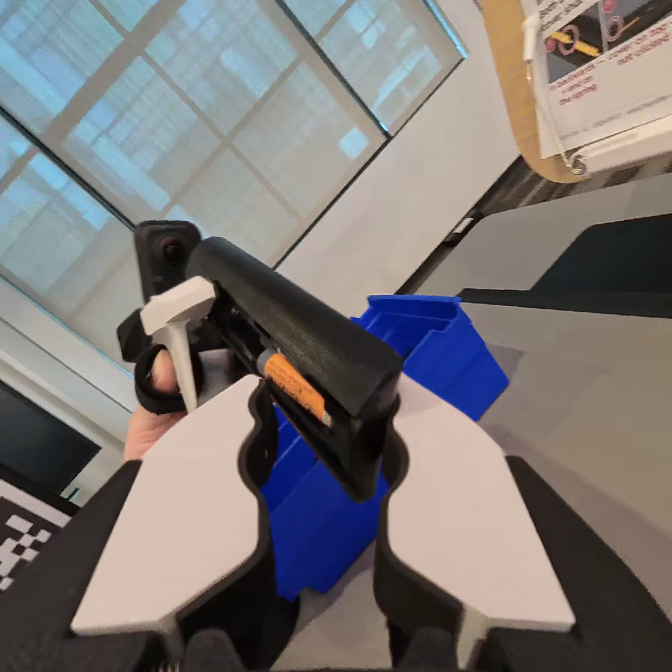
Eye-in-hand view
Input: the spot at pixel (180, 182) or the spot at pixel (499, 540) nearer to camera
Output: The spot at pixel (499, 540).
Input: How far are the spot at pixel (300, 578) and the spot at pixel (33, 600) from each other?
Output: About 35 cm.
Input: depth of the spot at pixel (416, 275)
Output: About 318 cm.
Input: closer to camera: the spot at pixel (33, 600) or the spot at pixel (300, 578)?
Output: The spot at pixel (33, 600).
